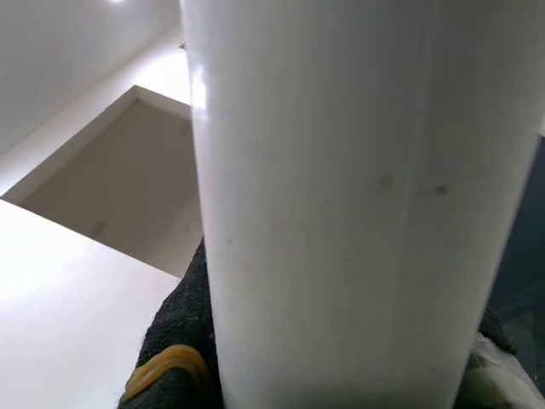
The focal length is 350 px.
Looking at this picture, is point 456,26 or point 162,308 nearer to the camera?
point 456,26

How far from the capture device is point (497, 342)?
6.6cm

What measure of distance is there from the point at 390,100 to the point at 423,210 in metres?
0.02

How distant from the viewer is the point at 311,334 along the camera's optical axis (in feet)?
0.19

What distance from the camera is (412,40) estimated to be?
0.136 feet

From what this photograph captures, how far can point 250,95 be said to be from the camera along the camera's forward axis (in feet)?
0.16

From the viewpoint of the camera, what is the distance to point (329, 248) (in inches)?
2.07

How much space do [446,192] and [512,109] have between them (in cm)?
1.4

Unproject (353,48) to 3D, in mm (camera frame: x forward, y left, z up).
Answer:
(42, -10, 19)

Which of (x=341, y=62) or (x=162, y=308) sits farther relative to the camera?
(x=162, y=308)

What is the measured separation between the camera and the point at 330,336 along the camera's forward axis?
0.192 feet

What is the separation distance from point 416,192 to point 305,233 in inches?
0.67

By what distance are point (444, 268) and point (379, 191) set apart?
18 millimetres

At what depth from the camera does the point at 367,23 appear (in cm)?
4.1

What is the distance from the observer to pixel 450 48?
4.2 cm

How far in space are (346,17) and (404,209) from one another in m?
0.03

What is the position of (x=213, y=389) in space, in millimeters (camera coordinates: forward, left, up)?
(62, 10, -34)

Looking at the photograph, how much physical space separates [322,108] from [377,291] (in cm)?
3.0

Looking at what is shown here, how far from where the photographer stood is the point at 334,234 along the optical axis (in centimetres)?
5.1

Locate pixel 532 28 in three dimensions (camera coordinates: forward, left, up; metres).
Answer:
(0.042, -0.032, 0.021)
